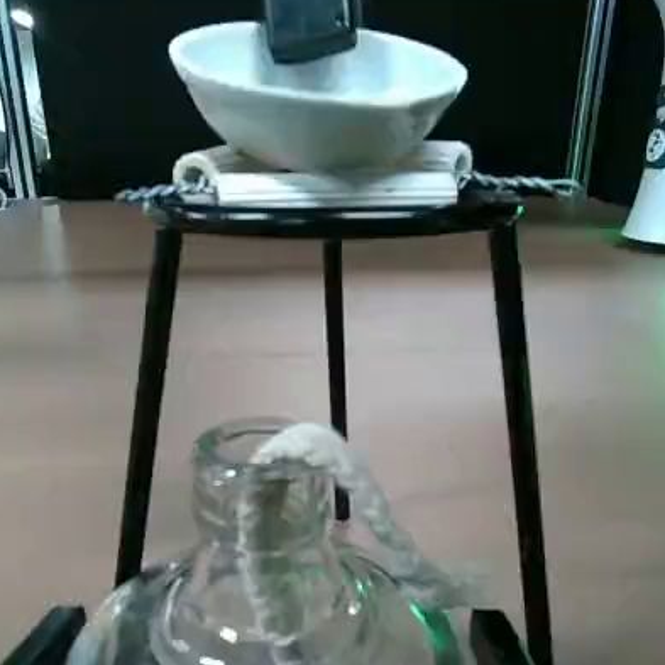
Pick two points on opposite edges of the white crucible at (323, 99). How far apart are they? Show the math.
True span ~ 5.4 cm
Edges: (189, 91), (447, 107)
Apparent span = sqrt((447 - 189)**2 + (107 - 91)**2) = 258 px
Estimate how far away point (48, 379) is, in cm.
39.7
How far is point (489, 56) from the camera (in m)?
1.251
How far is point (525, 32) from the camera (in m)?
1.238
